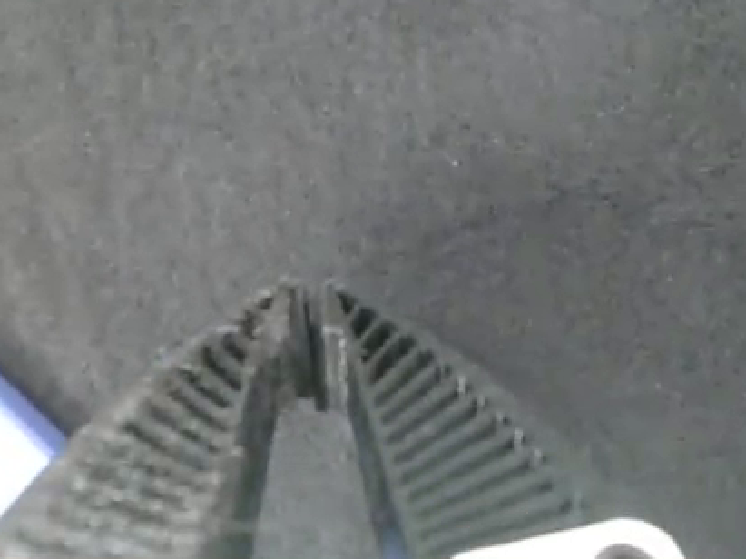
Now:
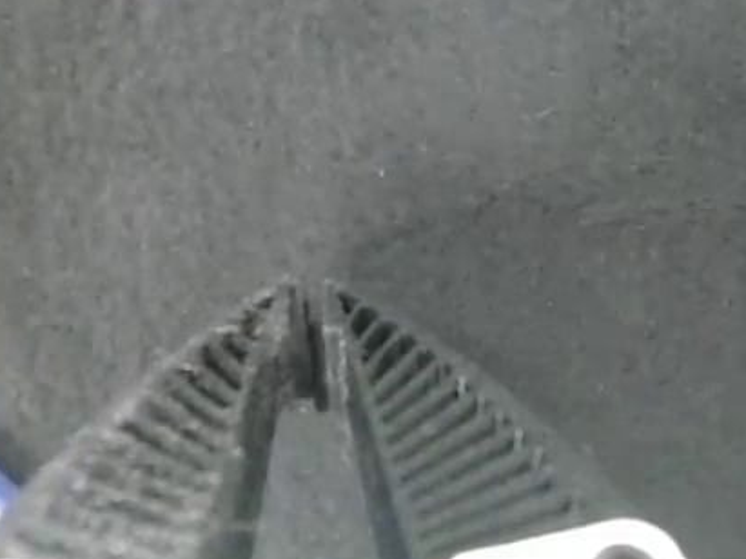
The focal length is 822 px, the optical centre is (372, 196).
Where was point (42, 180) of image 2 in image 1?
[118, 155]
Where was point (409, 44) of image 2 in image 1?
[488, 35]
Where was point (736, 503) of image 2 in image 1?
out of view
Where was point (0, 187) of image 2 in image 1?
[77, 160]
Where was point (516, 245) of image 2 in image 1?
[584, 242]
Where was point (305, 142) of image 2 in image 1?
[380, 129]
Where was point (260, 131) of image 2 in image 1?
[335, 116]
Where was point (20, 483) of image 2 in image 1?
hidden
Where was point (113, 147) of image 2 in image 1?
[189, 126]
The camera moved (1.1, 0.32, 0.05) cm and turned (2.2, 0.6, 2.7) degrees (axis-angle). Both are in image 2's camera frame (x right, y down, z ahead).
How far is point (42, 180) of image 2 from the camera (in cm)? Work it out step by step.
Match in image 1: (118, 155)
Lens distortion: small
Without the rotation = (118, 155) rotated by (-2.2, -0.6, -2.7) degrees = (108, 199)
Shift in x = 108 - 42 = 66 px
Pixels from centre = 108 - 372 = -264 px
Depth = (focal length * move right - pixels from centre * move ahead) / shift = (822 * 1.1 - (-264) * 0.05) / 66 = (904.2 - (-13.2)) / 66 = 917.4 / 66 = 13.9 cm
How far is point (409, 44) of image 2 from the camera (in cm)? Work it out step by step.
Match in image 1: (488, 35)
Lens distortion: small
Without the rotation = (488, 35) rotated by (-2.2, -0.6, -2.7) degrees = (472, 63)
Shift in x = 472 - 409 = 63 px
Pixels from centre = 472 - 372 = 100 px
Depth = (focal length * move right - pixels from centre * move ahead) / shift = (822 * 1.1 - 100 * 0.05) / 63 = (904.2 - 5) / 63 = 899.2 / 63 = 14.3 cm
